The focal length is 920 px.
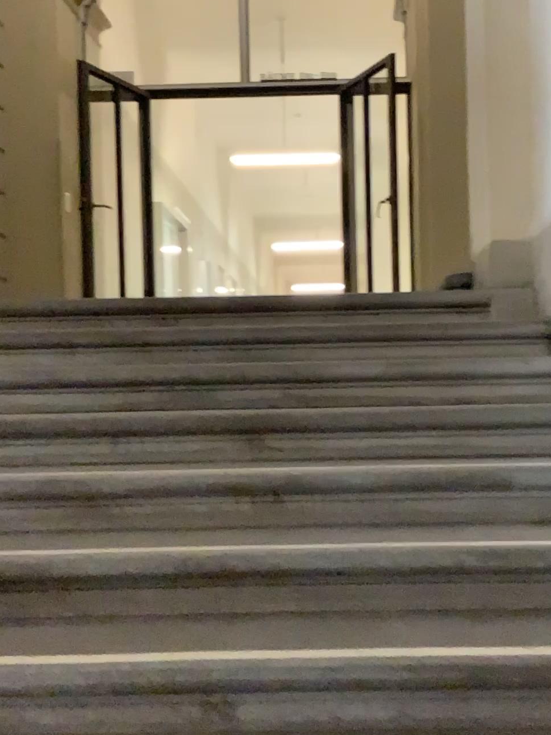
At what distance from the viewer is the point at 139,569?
2073 mm

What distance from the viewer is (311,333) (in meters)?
3.31

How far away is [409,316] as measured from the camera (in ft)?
11.4

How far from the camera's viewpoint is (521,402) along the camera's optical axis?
2.70 metres

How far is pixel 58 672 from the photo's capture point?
1.72 m

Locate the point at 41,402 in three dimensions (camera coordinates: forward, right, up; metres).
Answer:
(2.82, -0.70, -0.11)

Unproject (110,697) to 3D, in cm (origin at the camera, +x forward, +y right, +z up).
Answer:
(176, -32, -63)

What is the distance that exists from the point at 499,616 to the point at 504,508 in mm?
387

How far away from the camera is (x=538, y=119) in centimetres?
329

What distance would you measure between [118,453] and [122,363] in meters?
0.60

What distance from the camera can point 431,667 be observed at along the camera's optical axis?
1.64 m

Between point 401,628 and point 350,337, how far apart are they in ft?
5.17

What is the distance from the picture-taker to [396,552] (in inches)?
80.6

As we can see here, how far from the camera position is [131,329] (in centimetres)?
340

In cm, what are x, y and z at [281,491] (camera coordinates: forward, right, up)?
(236, 2, -32)

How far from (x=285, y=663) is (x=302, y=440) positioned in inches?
37.3
